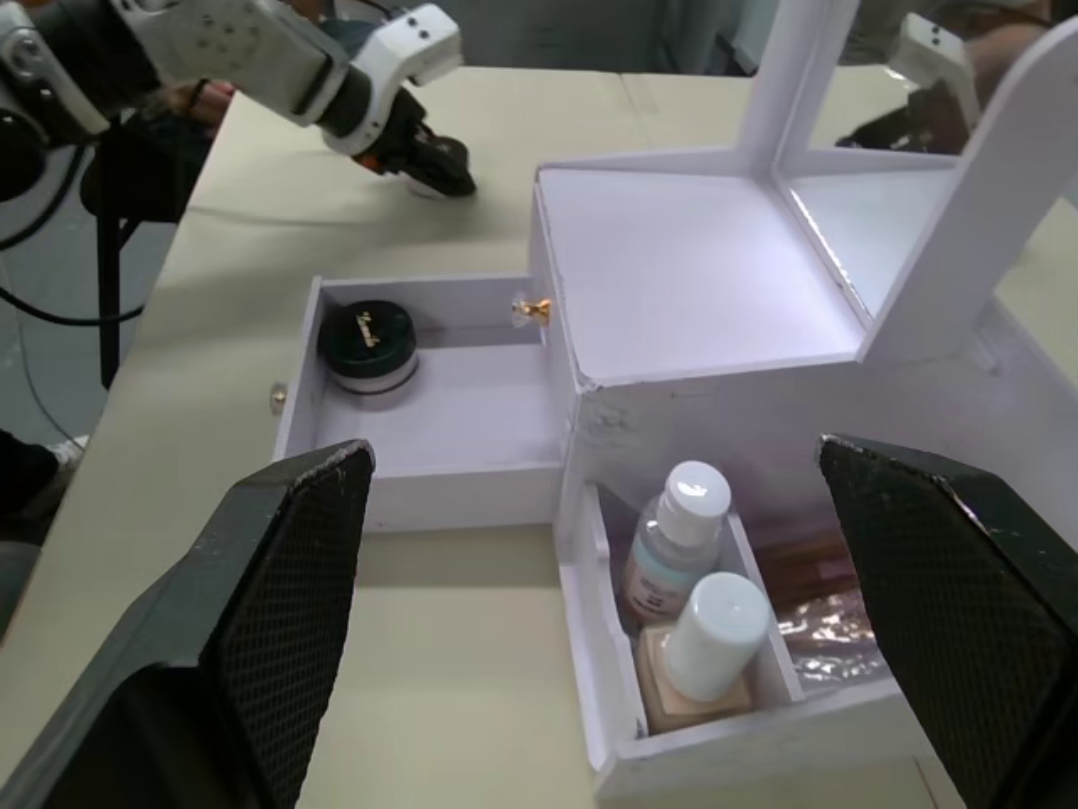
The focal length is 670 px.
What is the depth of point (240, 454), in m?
0.360
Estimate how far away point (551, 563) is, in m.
0.329
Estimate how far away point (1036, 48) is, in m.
0.171
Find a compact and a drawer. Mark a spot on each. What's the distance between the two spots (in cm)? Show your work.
Compact: pixel (368, 336), depth ≈ 37.0 cm
Drawer: pixel (425, 437), depth ≈ 36.7 cm
Difference across the image ≈ 6.5 cm
Depth difference = 37.0 − 36.7 = 0.3 cm
Total distance = √(difference across the image² + depth difference²) = √(6.5² + 0.3²) = 6.5 cm
